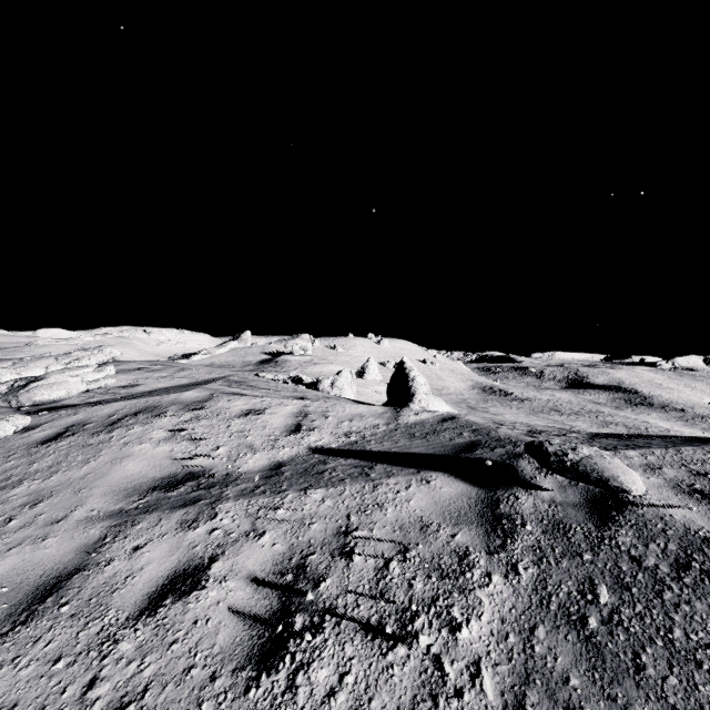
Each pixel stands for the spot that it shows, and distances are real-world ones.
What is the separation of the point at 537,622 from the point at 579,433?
660 cm

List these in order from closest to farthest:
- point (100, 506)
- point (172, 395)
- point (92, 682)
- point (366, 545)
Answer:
point (92, 682) → point (366, 545) → point (100, 506) → point (172, 395)

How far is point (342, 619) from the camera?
272 centimetres

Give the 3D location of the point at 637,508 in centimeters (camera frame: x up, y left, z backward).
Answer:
(-152, -279, -351)

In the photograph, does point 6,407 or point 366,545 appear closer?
point 366,545

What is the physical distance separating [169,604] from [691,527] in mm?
4566

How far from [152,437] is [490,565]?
5.25 m

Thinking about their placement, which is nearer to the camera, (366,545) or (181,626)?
(181,626)

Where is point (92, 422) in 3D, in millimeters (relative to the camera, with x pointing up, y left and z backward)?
(-1255, 4908, -6641)

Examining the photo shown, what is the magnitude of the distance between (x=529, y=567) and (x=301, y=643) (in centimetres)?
198

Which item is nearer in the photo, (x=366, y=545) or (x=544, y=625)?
(x=544, y=625)

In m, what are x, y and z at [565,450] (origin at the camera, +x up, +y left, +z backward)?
(-1.06, -2.33, -3.94)

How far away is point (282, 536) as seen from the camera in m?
3.56

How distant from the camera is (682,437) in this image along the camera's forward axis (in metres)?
6.55

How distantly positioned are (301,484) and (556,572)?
111 inches

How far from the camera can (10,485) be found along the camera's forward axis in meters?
4.79

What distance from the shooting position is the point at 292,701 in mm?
2242

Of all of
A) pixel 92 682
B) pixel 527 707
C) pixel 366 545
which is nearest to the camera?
pixel 527 707

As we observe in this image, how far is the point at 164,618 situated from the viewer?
111 inches

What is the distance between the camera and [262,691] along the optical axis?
2303mm

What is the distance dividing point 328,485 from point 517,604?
7.47ft

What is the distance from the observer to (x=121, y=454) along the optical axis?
209 inches

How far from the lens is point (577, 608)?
2.66 m
